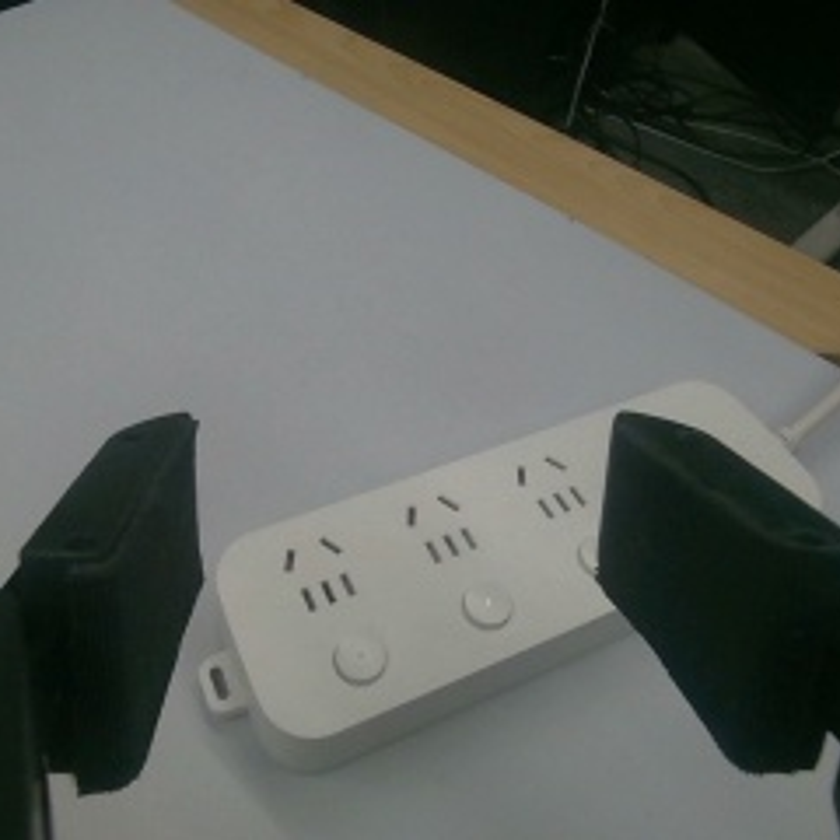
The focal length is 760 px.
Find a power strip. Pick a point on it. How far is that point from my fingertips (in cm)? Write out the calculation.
Where the fingertips would meet: pixel (377, 464), depth ≈ 11.2 cm
Power strip: pixel (414, 596), depth ≈ 22.7 cm
Forward = object depth − fingertip depth = 22.7 − 11.2 = 11.5 cm
Right of the fingertips ≈ 2.0 cm
Down from the fingertips ≈ 4.6 cm
Distance = √(forward² + right² + down²) = √(11.5² + 2.0² + 4.6²) = 12.5 cm
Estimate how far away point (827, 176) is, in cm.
173.6
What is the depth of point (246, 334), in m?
0.338
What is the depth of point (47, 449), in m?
0.295
